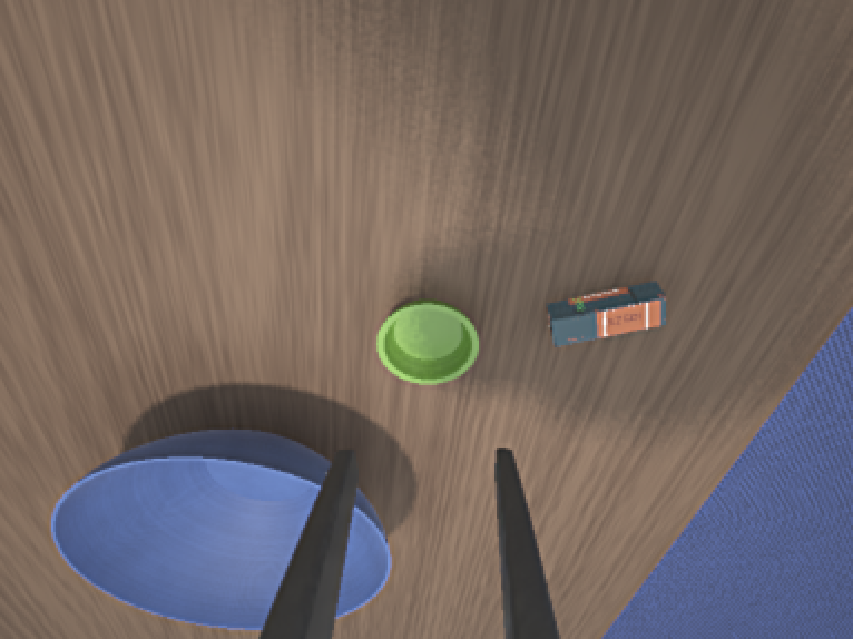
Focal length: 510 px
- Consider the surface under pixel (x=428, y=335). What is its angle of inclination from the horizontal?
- 0 degrees
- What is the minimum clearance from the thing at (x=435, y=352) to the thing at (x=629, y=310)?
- 1.4 inches
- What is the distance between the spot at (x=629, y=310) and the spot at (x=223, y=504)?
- 11.2 inches
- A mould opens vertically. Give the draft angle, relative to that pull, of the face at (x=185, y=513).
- 48 degrees
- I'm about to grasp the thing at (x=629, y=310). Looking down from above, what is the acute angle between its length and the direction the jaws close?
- 13 degrees
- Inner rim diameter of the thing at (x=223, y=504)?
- 6.7 inches
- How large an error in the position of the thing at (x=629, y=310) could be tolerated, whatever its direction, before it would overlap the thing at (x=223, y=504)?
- 5.0 inches
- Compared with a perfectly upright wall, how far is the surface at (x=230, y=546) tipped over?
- 46 degrees
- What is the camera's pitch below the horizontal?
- 55 degrees
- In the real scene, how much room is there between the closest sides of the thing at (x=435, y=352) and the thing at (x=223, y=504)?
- 2.3 inches
